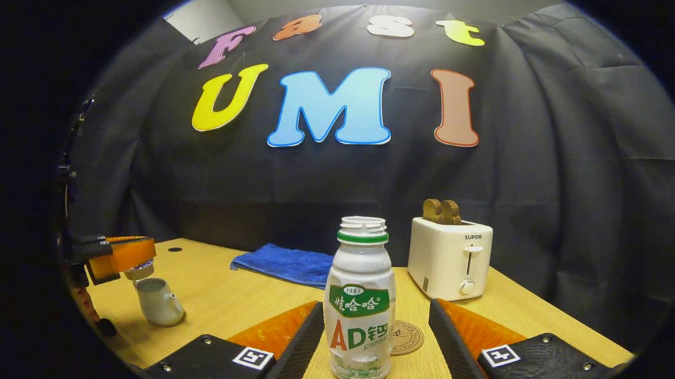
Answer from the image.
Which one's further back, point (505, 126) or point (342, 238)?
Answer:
point (505, 126)
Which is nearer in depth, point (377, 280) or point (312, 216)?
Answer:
point (377, 280)
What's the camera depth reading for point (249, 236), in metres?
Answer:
0.634
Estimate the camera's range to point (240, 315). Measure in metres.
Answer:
0.270
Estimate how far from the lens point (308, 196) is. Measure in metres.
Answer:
0.587
